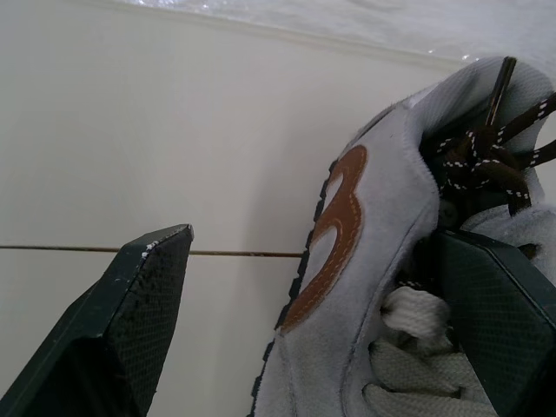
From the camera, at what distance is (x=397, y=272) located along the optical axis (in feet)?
0.28

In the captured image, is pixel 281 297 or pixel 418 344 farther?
pixel 281 297

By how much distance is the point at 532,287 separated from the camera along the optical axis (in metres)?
0.07

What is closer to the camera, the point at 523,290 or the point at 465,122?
the point at 523,290

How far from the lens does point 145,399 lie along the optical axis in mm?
69

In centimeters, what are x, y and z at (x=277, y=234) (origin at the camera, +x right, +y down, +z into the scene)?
(-0.1, 1.0, 14.2)

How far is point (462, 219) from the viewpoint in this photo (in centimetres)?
9.7

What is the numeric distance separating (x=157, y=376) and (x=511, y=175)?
3.88 inches

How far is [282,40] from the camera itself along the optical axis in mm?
187

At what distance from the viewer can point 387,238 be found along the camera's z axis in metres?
0.08

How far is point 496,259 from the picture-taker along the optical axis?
0.238ft

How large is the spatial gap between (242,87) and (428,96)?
10.4cm

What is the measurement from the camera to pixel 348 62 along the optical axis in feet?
0.60

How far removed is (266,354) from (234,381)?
0.01 metres

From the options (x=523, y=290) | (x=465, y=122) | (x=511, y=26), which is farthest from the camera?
(x=511, y=26)

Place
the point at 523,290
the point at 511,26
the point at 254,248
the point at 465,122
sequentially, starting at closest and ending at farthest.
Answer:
the point at 523,290 → the point at 465,122 → the point at 254,248 → the point at 511,26

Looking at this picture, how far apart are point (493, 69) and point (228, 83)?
0.392 feet

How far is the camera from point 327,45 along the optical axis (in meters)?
0.19

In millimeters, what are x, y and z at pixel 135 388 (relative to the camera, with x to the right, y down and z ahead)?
(-28, 34, 65)

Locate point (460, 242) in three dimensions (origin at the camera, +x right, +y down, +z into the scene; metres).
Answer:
(0.045, 0.008, 0.085)

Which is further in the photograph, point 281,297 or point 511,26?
point 511,26

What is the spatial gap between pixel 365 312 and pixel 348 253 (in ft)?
0.05

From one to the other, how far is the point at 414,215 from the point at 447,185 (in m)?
0.02
